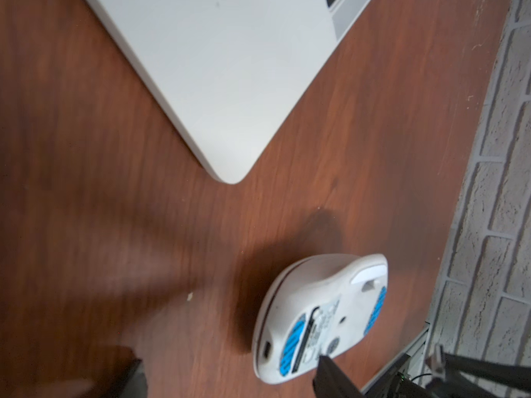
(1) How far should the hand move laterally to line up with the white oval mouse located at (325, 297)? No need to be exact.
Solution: To line the gripper up with the white oval mouse located at (325, 297), it needs to move 5 cm to the right.
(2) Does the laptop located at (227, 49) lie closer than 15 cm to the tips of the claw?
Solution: Yes
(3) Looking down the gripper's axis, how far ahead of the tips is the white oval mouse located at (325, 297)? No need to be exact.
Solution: The approach depth from the fingertips to the white oval mouse located at (325, 297) is about 4 cm.
